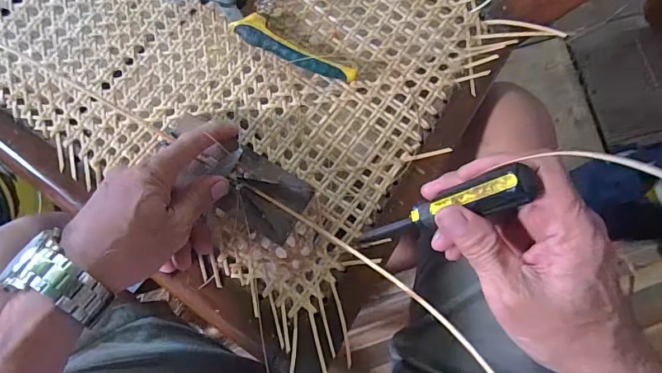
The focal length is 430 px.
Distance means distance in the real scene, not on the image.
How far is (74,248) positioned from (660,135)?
1.044 m

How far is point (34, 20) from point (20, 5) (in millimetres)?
19

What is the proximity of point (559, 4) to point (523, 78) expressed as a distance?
0.574 meters

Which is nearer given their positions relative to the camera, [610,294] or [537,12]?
[610,294]

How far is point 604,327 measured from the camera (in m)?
0.243

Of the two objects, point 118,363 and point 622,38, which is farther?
point 622,38

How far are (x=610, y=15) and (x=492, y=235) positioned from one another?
35.34 inches

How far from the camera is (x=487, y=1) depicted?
1.345ft

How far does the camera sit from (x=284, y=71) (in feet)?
1.263

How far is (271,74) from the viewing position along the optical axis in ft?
1.257

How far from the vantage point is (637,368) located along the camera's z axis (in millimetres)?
246

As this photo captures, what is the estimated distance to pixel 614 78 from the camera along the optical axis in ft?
3.088

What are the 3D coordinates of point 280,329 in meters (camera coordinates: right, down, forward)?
(-0.044, 0.120, 0.366)

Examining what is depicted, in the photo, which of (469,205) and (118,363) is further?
(118,363)

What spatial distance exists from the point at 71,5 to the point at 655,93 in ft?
3.420

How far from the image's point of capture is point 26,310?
0.748 feet

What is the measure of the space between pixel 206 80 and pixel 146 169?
0.123 m

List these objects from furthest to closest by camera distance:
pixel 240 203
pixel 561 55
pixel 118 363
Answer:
pixel 561 55
pixel 118 363
pixel 240 203

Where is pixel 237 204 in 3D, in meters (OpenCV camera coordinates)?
(-0.078, 0.014, 0.347)

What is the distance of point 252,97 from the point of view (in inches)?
14.97

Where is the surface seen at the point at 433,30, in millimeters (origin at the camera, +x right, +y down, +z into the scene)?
(96, -149, 406)

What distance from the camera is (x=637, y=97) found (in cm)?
92.2

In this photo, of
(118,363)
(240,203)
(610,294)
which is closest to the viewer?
(610,294)
